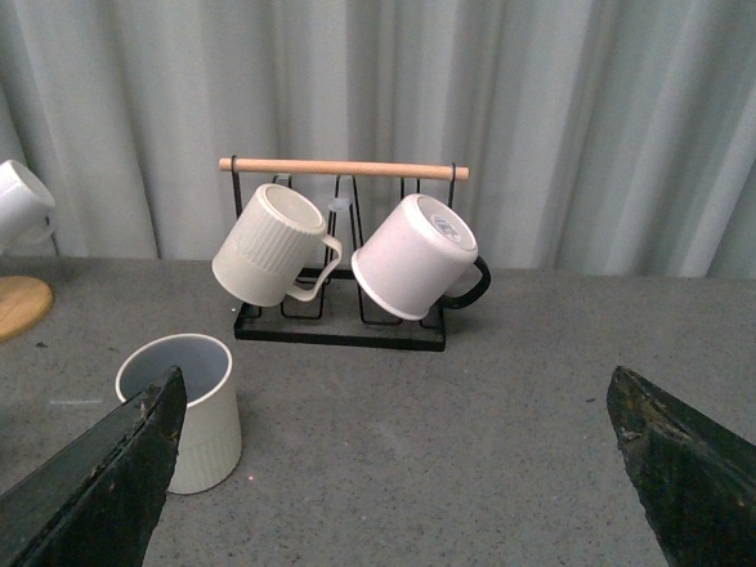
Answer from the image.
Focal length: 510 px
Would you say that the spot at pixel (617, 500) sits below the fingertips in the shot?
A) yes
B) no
A
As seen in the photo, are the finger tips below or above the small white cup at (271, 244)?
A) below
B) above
A
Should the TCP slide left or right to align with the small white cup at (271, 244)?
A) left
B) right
A
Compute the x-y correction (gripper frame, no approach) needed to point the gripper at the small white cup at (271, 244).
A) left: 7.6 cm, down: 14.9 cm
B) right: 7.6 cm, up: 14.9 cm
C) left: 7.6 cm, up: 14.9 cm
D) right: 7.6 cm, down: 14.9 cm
A
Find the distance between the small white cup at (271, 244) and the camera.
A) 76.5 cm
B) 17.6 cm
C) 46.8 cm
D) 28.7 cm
C
